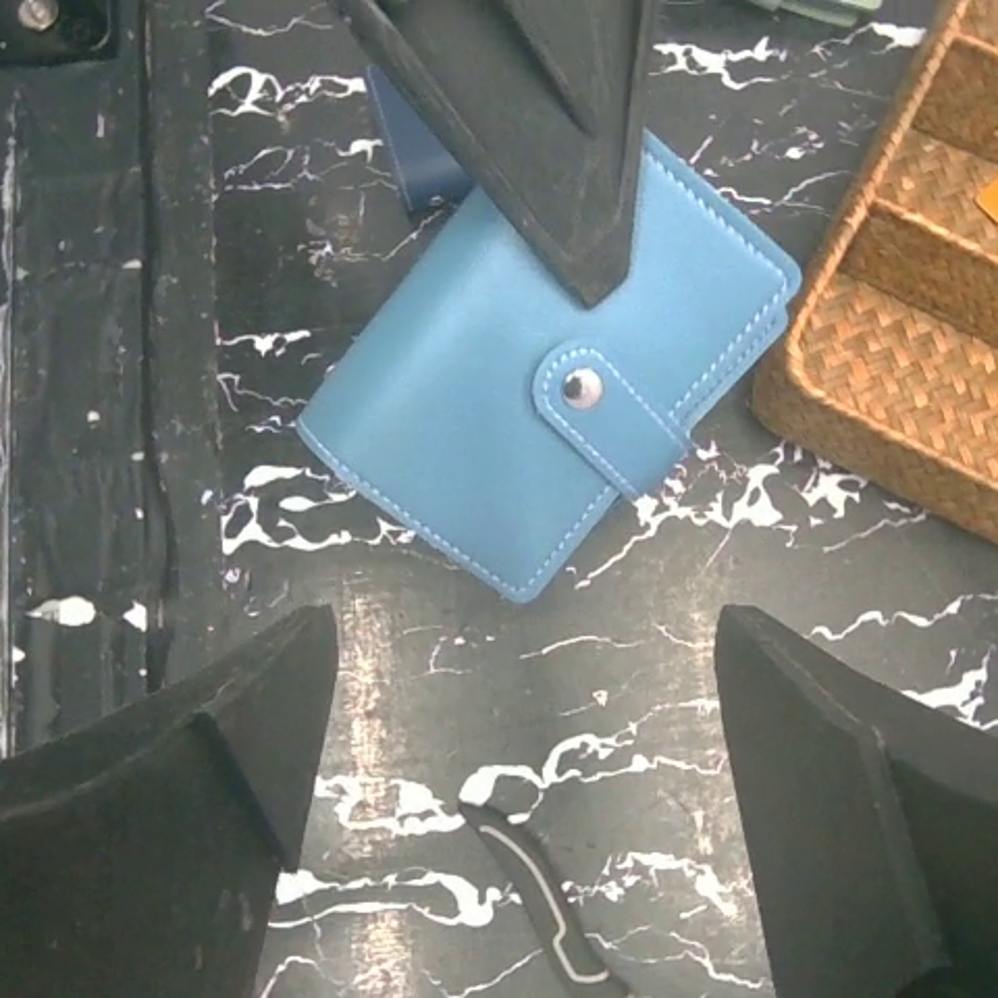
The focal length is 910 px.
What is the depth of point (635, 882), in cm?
37.7
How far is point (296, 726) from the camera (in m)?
0.122
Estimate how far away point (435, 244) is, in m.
0.206
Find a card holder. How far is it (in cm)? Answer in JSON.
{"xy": [506, 406], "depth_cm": 20.8}
